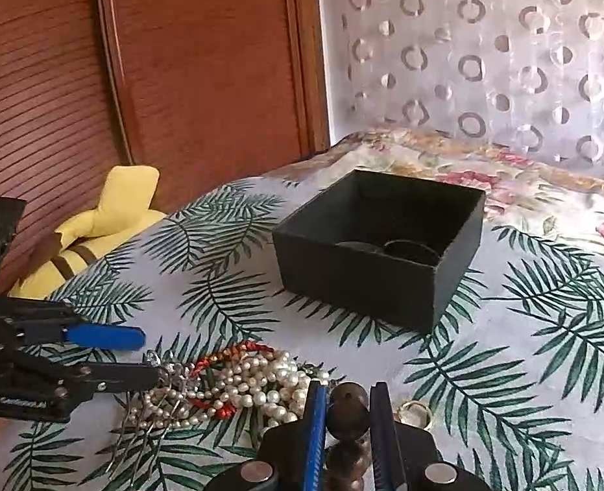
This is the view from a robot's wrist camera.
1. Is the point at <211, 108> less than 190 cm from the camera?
Yes
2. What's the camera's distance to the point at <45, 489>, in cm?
18 cm
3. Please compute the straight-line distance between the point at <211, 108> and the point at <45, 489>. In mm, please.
1106 mm
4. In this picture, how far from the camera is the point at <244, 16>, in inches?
44 in
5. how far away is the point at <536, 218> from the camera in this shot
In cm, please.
93 cm
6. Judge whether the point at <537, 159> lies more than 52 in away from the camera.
Yes
